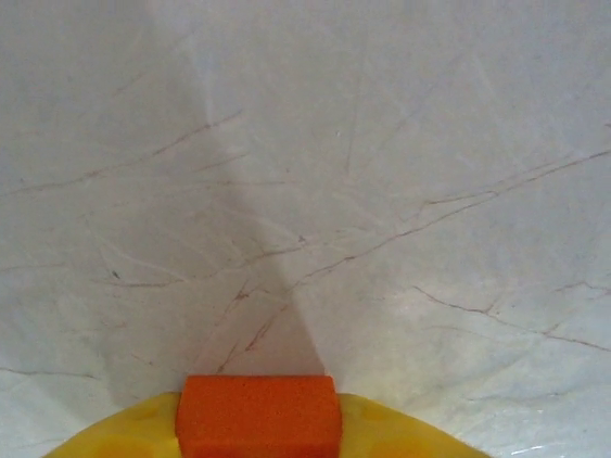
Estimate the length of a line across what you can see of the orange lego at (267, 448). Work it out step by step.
Physical span ≈ 2.6 cm
Edge pixels: (180, 448), (339, 448)
Span in pixels = 339 - 180 = 159 px
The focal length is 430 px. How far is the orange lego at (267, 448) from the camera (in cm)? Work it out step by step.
Distance = focal length · physical span / span in pixels = 430 · 2.6 / 159 = 7.0 cm
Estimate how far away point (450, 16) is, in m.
0.066
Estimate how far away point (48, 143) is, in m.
0.074
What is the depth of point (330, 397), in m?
0.086
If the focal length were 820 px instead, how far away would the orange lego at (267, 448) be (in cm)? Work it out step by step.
Distance = focal length · physical span / span in pixels = 820 · 2.6 / 159 = 13.4 cm
